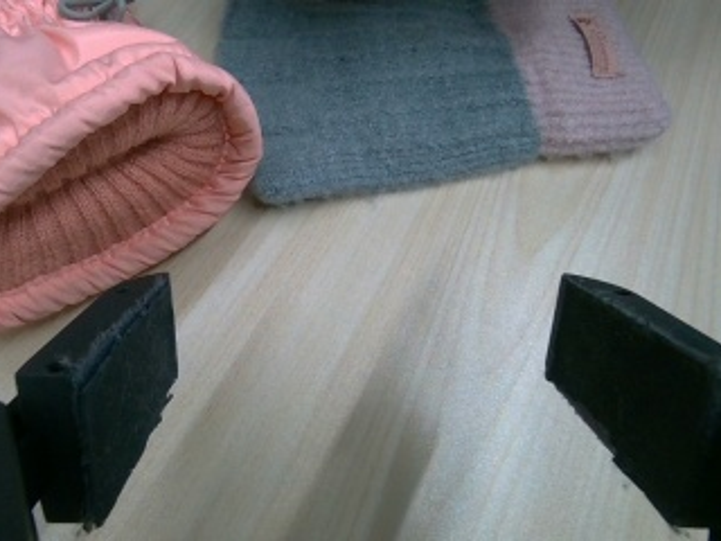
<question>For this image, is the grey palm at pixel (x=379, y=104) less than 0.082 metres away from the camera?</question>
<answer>No.</answer>
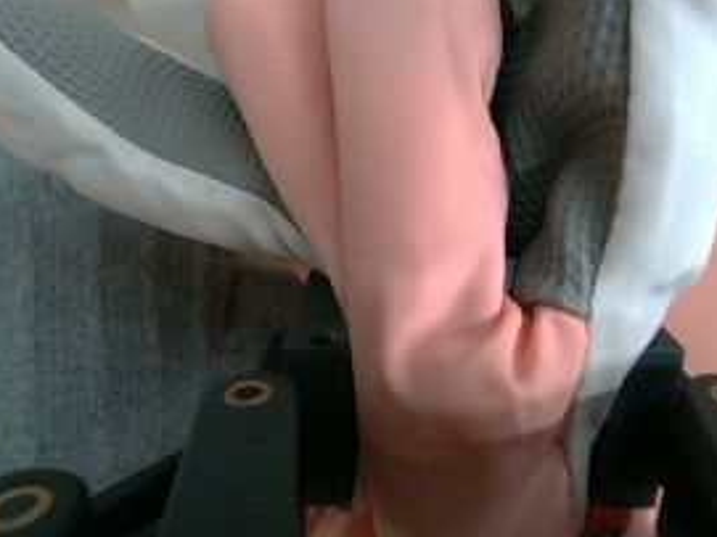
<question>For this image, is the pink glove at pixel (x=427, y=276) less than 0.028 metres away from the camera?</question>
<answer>No.</answer>
